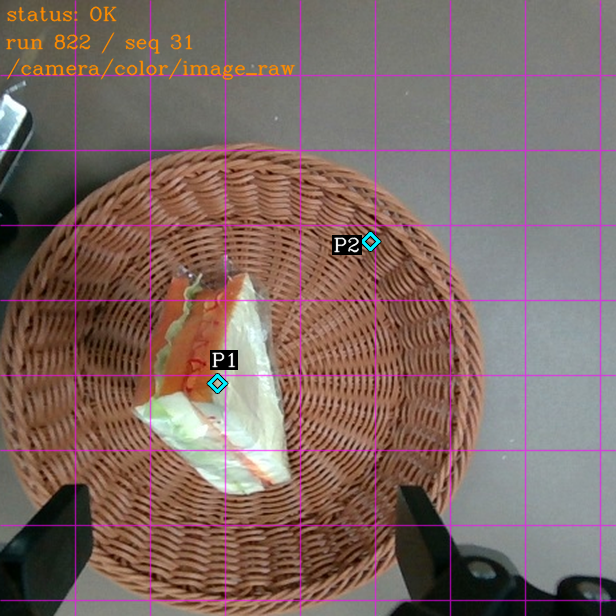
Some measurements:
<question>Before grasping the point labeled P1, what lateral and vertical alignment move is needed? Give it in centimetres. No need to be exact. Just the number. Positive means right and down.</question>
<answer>(-2, -1)</answer>
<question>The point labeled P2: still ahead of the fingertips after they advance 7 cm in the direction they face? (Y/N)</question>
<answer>Y.</answer>
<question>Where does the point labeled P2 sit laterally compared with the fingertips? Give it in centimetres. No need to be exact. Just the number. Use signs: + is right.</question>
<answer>+7</answer>
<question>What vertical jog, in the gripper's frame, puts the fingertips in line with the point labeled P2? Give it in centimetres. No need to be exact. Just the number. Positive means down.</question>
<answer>-8</answer>
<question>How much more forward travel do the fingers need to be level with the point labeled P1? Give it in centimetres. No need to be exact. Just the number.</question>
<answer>8</answer>
